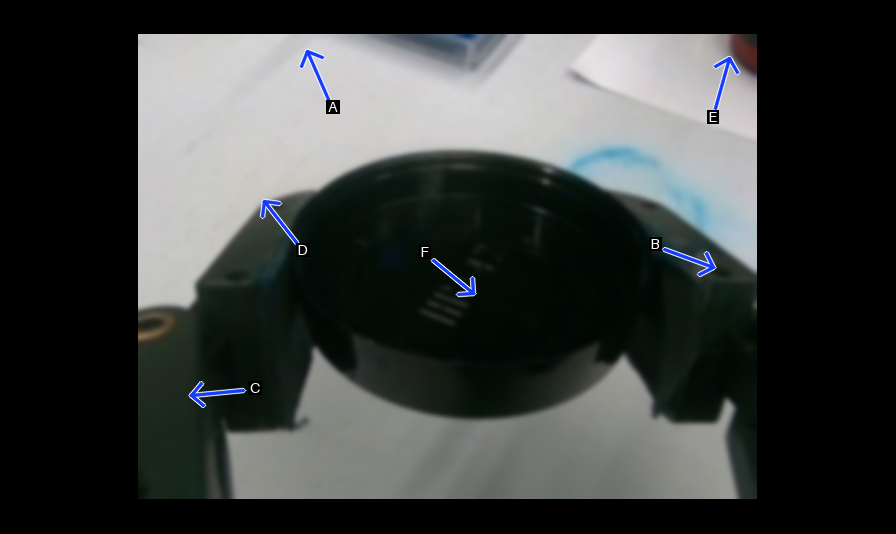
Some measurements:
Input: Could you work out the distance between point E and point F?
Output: 17 cm
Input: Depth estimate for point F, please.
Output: 10 cm
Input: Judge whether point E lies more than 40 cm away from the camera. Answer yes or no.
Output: No
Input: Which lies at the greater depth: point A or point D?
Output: Point A
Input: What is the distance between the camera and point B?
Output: 8 cm
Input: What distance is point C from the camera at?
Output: 6 cm
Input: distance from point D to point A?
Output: 8 cm
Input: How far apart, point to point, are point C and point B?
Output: 7 cm
